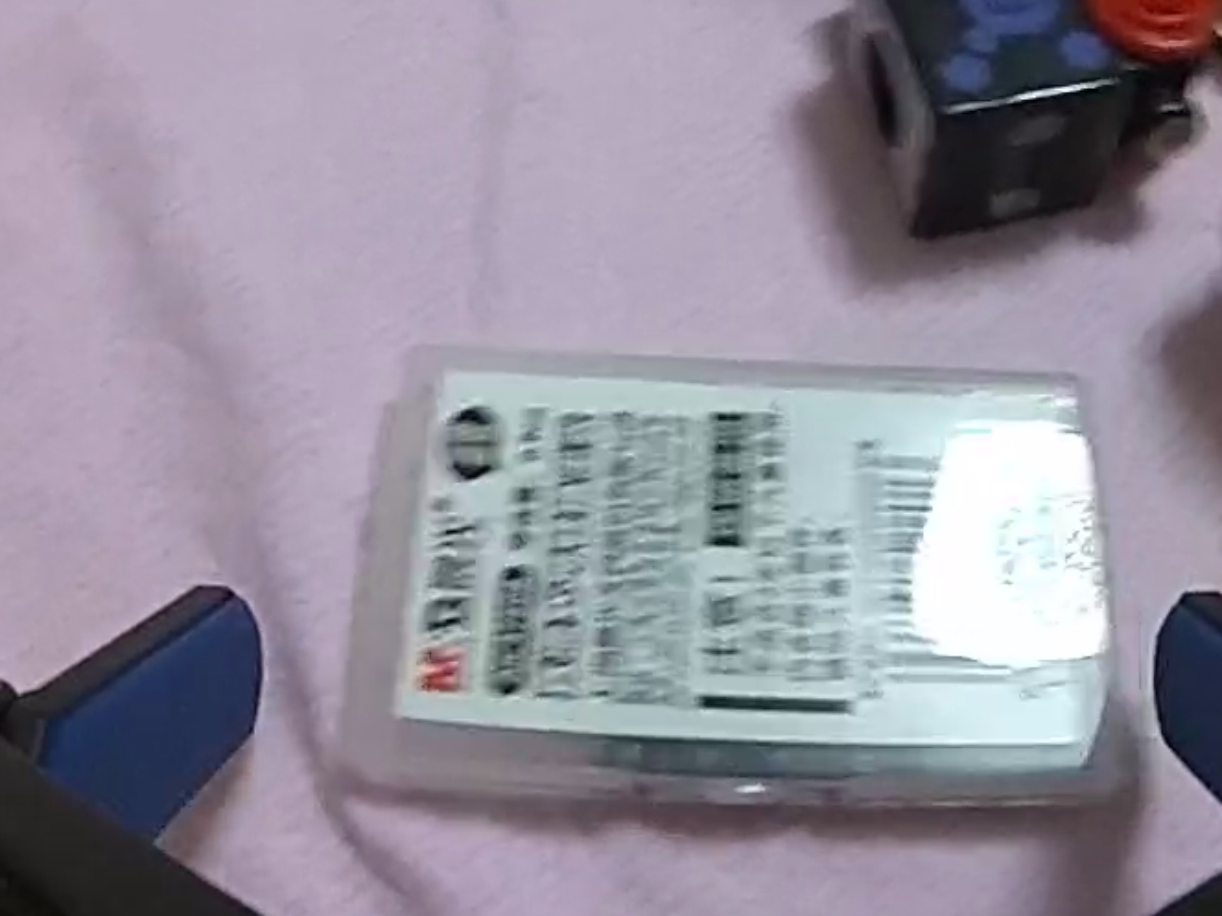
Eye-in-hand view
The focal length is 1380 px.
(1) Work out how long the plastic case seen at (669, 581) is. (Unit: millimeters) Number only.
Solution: 92
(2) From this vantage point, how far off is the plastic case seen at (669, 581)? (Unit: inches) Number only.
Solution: 6.4
